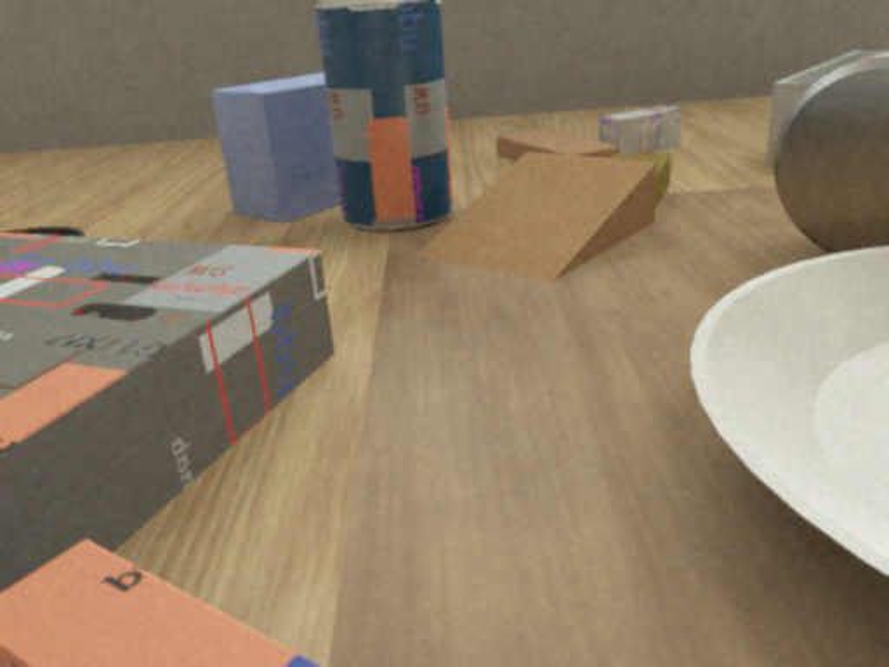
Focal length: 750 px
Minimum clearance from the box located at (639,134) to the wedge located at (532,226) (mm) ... 135
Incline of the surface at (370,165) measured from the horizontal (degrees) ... 90
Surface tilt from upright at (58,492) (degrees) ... 0
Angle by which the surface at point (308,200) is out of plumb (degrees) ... 0
